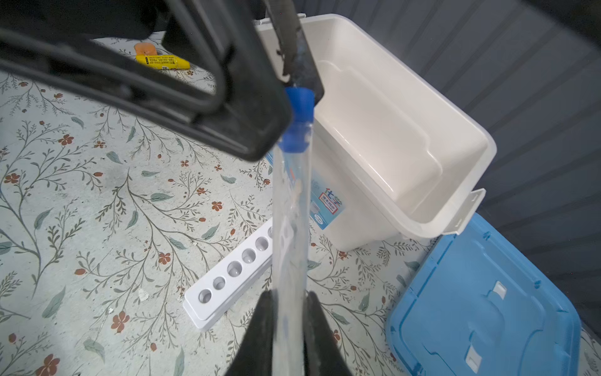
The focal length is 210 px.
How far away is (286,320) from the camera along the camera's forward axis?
81 millimetres

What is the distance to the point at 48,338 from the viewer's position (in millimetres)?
225

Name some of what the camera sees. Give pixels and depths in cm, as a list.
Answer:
- white rack (228, 276): 24.7 cm

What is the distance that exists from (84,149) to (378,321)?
1.686 ft

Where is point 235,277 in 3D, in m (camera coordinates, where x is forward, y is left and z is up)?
(0.249, 0.064, -0.105)

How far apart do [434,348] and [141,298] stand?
1.321 feet

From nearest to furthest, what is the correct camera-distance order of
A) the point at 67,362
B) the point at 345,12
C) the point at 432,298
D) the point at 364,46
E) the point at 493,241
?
the point at 67,362 → the point at 432,298 → the point at 364,46 → the point at 493,241 → the point at 345,12

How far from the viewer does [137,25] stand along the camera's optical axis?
0.088 metres

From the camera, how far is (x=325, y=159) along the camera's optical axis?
240mm

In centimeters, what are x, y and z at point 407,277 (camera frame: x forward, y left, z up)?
(35.1, -19.8, -14.8)

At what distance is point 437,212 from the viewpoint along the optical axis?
0.206 metres

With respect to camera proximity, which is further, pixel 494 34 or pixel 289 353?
pixel 494 34

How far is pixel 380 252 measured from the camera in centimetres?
36.3

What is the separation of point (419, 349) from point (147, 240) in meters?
0.406

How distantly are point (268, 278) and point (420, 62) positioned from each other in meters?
0.507

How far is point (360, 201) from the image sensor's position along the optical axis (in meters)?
0.232

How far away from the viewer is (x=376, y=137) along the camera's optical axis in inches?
16.21

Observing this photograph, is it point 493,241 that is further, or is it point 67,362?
point 493,241
